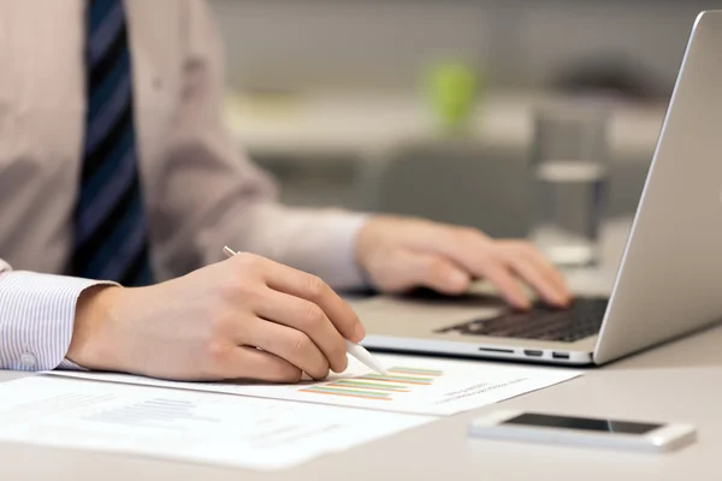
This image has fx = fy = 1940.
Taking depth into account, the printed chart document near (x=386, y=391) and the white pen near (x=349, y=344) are 5.7 cm apart.
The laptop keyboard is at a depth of 133.4 cm.
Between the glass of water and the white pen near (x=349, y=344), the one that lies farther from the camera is the glass of water.
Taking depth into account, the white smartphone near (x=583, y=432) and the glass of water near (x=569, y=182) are 84.4 cm apart.
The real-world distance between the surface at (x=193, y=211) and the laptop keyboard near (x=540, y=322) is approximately 52.0 cm.
